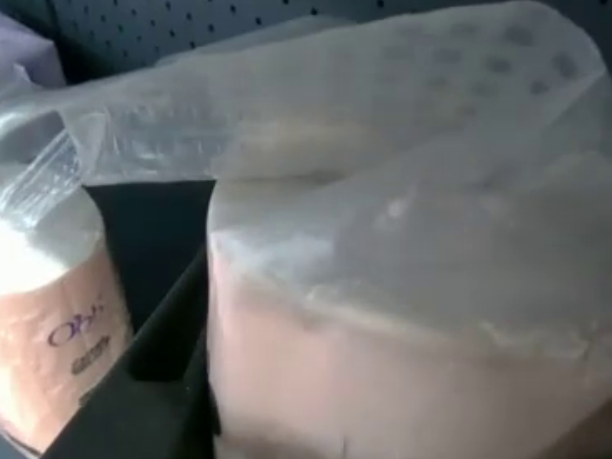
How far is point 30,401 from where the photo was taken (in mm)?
310

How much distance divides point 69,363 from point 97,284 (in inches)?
2.02

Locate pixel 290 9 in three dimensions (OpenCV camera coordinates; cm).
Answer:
(-1.0, -15.8, 39.6)

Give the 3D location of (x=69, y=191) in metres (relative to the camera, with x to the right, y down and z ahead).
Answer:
(-0.101, -0.016, 0.250)

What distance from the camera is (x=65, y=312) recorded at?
0.271 m

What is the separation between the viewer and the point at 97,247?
0.266 metres

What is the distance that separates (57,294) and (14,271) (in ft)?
0.065

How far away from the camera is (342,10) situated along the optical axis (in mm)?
368

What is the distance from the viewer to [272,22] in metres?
0.413

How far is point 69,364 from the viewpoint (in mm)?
298

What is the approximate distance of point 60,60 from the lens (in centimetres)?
65.6

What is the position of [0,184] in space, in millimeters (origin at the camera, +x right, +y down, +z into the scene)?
(-133, -20, 260)

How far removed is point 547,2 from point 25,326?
30.0 centimetres

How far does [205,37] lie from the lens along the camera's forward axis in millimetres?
471

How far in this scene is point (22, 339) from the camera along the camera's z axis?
27.0 centimetres
